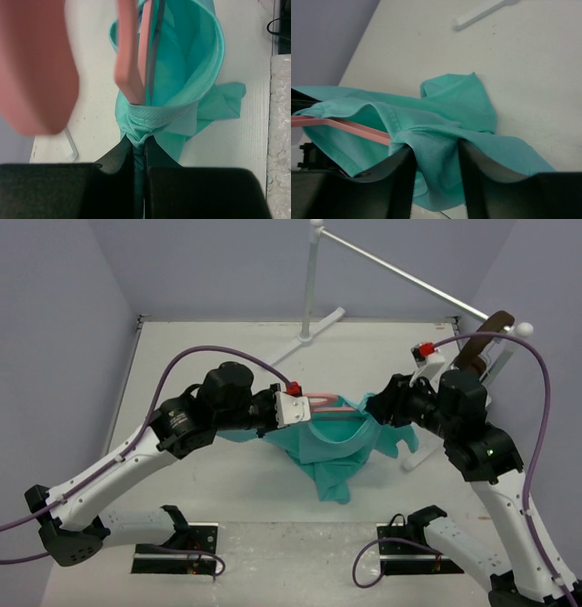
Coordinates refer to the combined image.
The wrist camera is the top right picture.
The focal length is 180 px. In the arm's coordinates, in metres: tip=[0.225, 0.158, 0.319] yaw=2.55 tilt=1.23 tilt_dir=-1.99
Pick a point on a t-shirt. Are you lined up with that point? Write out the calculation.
T-shirt: pixel (459, 102)
Spot straight below the gripper: (438, 133)
Offset right in the picture ~ -0.082 m, after correcting for the viewing angle (in raw pixels, the point is right of the landing spot)
Offset up in the picture ~ 0.140 m
Picture right, in the arm's axes = (cos(yaw), sin(yaw)) = (cos(2.55), sin(2.55)) = (-0.830, 0.558)
Picture up, in the arm's axes = (-sin(yaw), cos(yaw)) = (-0.558, -0.830)
Move = offset right * picture right + offset up * picture up = -0.082 * (-0.830, 0.558) + 0.140 * (-0.558, -0.830) = (-0.010, -0.162) m
Target = tip + move = (0.225, 0.158) + (-0.010, -0.162) = (0.215, -0.004) m
Distance to move = sqrt((-0.010)**2 + (-0.162)**2) = 0.162 m
Lined up (within 0.02 m)? 0.162 >= 0.02, so no
